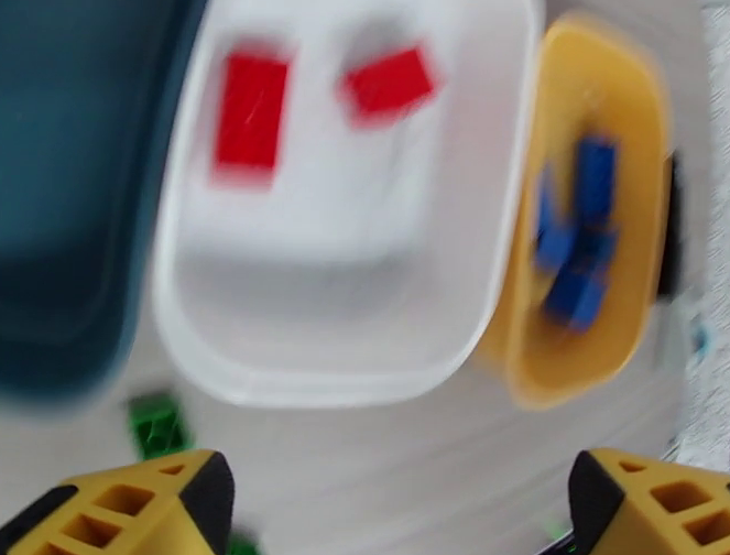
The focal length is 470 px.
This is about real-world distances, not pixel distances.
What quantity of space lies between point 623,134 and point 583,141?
0.146 ft

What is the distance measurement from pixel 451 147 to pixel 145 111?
0.545 feet

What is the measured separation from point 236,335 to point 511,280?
145 millimetres

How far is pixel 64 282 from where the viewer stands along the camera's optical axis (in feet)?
0.608

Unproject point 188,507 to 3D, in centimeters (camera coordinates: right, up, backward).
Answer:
(-3.4, -4.3, -7.4)

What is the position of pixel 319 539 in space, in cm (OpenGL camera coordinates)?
(-3.4, -18.8, -29.2)

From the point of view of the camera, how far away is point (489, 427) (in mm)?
349

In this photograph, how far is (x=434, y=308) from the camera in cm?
25.3

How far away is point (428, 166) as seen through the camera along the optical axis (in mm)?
260

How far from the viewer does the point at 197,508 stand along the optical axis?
0.254 feet

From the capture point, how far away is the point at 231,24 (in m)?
0.196

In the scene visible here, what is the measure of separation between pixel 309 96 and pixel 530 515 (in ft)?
1.459

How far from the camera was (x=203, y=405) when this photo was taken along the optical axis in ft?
0.773

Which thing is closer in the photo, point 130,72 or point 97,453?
point 130,72

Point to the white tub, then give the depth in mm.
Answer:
(351, 379), 206 mm

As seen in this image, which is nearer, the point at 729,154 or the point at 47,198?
the point at 47,198

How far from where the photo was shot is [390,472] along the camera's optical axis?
308 mm

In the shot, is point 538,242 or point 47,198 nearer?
point 47,198
